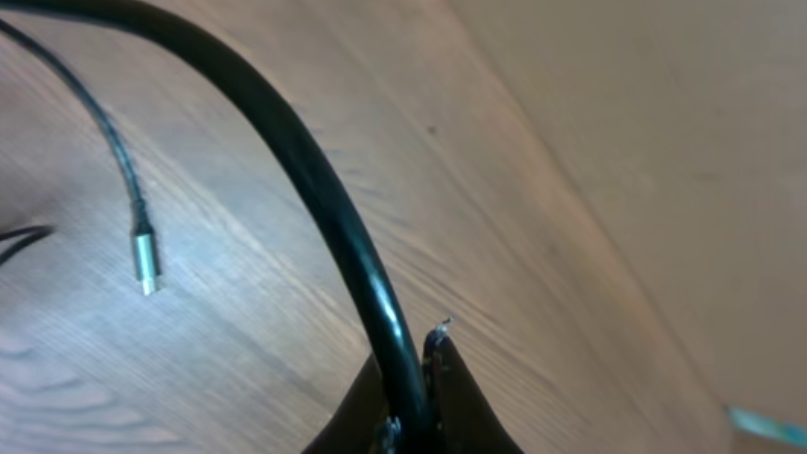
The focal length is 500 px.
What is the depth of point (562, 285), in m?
0.722
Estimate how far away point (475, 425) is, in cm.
6.0
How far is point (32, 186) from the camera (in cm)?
35.1
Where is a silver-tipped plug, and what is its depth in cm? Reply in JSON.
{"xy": [142, 238], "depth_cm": 39.0}
